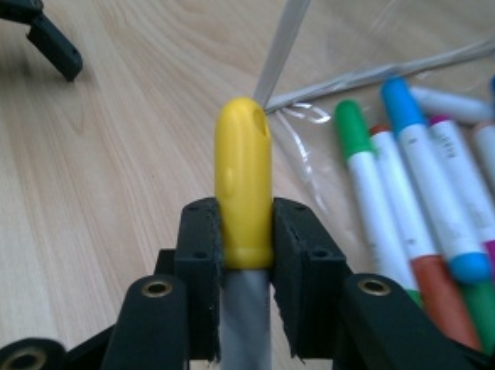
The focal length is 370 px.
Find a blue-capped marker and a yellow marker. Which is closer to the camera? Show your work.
Blue-capped marker: at (463, 254), depth ~ 15.9 cm
Yellow marker: at (242, 139), depth ~ 10.5 cm
Compare the depths: 10.5 < 15.9
Answer: yellow marker
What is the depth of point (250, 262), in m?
0.097
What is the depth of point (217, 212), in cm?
10.0
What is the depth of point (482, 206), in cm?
17.7
